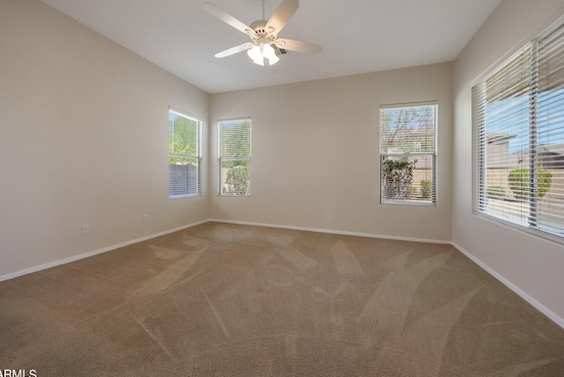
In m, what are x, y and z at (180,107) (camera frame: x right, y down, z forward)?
(-1.84, -1.49, 4.11)

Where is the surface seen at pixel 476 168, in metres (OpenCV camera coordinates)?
(2.41, -0.26, 2.67)

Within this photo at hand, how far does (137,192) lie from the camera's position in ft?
11.4

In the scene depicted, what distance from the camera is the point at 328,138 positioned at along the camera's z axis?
156 inches

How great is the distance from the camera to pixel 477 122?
8.66 ft

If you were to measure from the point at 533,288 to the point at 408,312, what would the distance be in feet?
3.44

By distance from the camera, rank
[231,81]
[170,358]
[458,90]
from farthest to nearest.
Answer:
[231,81], [458,90], [170,358]

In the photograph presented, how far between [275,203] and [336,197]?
47.2 inches

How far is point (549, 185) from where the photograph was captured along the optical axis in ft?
5.48

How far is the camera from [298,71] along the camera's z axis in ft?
11.9

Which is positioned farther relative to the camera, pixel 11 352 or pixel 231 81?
pixel 231 81

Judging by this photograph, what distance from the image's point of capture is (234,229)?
14.1 feet

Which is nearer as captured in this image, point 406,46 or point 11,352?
point 11,352

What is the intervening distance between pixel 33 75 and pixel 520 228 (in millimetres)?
4888

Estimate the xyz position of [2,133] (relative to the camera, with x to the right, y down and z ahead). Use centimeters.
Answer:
(-258, -52, 216)

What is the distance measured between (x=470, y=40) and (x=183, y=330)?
429 cm

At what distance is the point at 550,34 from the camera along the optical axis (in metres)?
1.59

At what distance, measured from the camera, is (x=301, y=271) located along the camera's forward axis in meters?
2.49

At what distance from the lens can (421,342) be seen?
142 centimetres

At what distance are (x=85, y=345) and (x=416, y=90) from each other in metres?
4.56

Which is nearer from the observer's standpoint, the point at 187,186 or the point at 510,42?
the point at 510,42

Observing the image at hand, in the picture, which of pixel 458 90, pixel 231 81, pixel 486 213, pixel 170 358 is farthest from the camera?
pixel 231 81

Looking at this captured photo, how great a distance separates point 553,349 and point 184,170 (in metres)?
4.83
